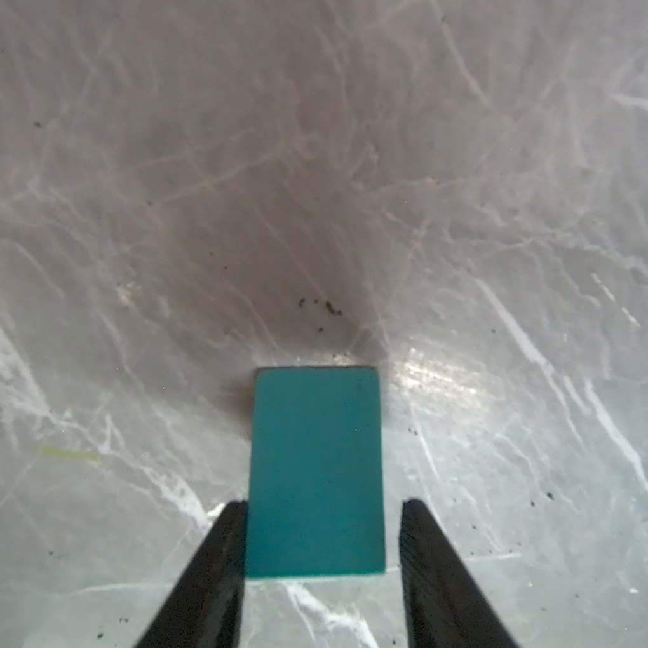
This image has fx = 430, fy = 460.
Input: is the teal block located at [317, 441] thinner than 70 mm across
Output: yep
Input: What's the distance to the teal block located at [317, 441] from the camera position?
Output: ~0.091 m
